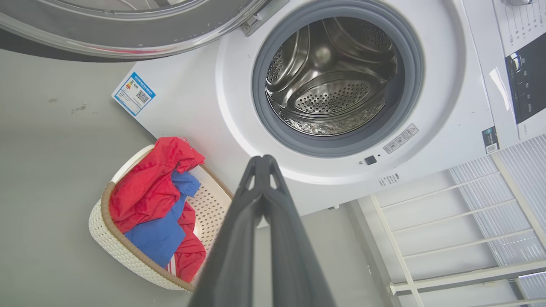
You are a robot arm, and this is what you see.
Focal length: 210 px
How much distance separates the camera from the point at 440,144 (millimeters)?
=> 443
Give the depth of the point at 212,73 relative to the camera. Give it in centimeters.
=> 44
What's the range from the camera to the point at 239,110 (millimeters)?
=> 506
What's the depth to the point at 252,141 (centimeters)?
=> 55
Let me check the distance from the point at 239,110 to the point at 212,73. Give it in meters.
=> 0.10
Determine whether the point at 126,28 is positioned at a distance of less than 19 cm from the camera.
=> No
